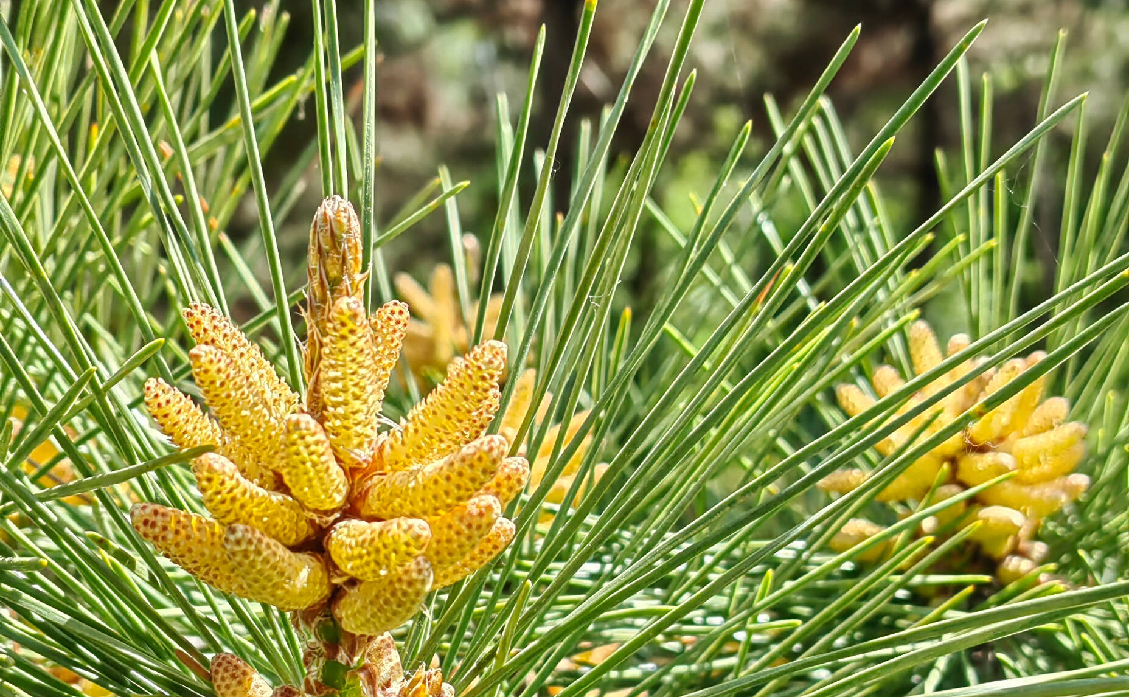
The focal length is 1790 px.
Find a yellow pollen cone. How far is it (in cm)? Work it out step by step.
Location: (349, 382)
Opposite edges: (347, 296), (351, 463)
Size in the image = sqrt((351 - 347)^2 + (463 - 296)^2) = 167 px
Physical size ≈ 2.0 cm
Distance = focal length * physical size / size in the image = 1790 * 2.0 / 167 = 21.4 cm
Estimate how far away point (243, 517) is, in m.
0.21
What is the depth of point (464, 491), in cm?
20.8
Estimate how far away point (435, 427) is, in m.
0.22
